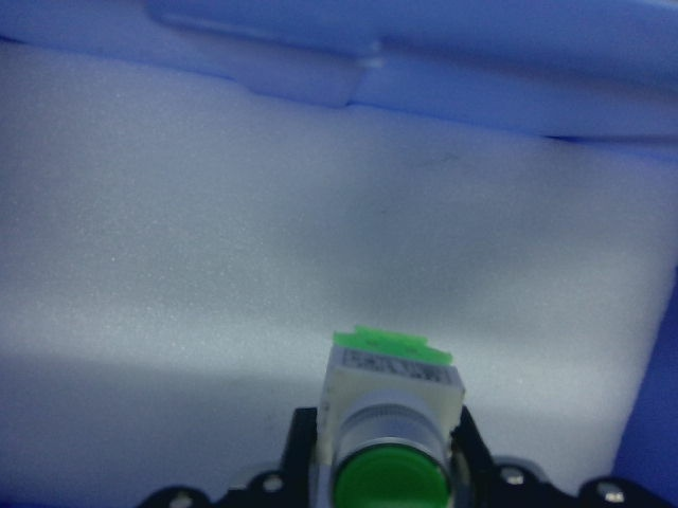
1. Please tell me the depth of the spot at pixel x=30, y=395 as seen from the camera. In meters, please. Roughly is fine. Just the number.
0.23
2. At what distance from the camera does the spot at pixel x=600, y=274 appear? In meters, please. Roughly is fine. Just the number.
0.23
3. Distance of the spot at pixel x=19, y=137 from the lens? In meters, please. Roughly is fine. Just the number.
0.20
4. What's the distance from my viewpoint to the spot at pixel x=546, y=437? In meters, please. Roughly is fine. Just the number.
0.25
